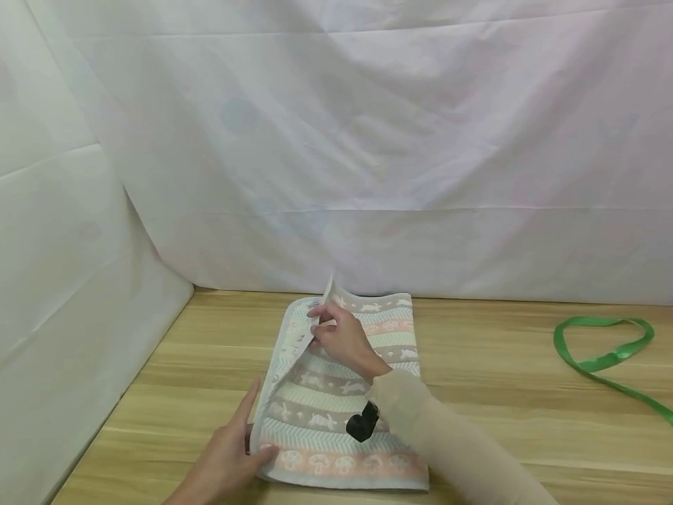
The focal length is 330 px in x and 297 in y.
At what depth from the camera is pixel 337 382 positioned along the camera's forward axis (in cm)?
54.0

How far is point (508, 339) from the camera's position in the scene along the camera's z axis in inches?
22.84

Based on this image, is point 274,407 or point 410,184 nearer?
point 274,407

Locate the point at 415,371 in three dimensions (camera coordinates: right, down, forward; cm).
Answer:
(13.0, 21.6, 53.0)

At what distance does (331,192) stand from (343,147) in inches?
3.51

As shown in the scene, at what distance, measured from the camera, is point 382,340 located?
0.586 meters

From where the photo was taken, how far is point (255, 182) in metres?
0.580

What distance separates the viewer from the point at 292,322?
66.1 cm

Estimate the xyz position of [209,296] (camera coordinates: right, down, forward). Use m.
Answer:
(-0.280, 0.108, 0.739)

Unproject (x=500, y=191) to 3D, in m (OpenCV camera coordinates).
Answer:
(0.277, -0.114, 0.536)

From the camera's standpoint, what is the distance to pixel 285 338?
0.629 metres

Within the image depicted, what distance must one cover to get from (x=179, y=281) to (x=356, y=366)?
1.508 ft

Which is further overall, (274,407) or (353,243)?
(353,243)

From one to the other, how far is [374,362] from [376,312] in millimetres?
224

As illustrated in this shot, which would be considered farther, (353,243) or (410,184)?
(353,243)

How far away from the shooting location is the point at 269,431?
0.451 m

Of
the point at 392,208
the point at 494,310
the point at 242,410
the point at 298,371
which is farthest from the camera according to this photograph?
the point at 494,310

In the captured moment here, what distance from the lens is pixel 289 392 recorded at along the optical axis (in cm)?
49.1

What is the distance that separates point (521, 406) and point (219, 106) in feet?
2.240

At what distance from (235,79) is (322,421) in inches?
22.52

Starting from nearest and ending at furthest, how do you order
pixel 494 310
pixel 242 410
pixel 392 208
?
pixel 242 410 → pixel 392 208 → pixel 494 310

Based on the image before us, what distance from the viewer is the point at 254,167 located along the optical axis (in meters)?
0.566

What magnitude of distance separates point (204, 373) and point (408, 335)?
1.216 ft
